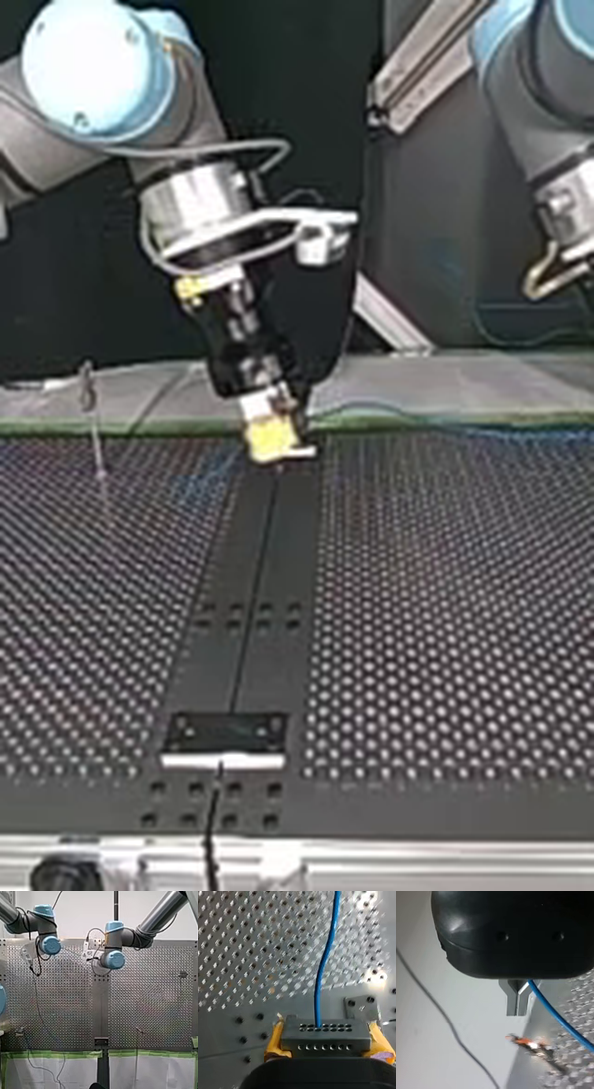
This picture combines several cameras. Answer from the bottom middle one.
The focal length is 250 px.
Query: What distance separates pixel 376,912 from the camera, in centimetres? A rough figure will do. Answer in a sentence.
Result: Pixel 376,912 has a depth from the camera of 37 cm.
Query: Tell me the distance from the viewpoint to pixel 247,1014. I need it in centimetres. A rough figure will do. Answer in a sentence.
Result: Pixel 247,1014 sits 38 cm from the camera.
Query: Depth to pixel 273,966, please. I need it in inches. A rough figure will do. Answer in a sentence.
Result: Pixel 273,966 appears at a camera distance of 15 in.
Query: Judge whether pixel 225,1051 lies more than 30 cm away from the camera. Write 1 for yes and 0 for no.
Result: 1
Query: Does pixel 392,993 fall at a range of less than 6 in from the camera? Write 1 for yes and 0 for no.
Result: 0
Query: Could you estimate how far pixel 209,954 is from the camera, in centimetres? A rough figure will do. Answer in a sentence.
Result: The depth of pixel 209,954 is 37 cm.
